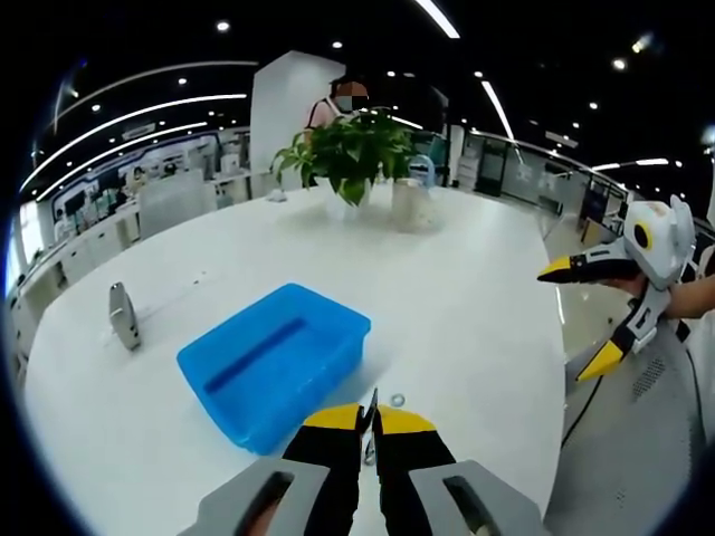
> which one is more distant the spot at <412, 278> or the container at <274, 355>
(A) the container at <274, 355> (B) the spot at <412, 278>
B
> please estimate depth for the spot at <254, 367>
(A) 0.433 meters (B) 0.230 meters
B
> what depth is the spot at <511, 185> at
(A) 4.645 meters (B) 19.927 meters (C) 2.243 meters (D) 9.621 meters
A
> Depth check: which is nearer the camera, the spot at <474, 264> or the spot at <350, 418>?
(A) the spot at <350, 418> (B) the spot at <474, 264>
A
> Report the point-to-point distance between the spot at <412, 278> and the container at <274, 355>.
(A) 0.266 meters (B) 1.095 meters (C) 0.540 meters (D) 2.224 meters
A
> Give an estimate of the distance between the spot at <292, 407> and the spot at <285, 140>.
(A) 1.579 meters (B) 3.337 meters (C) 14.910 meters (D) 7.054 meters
B
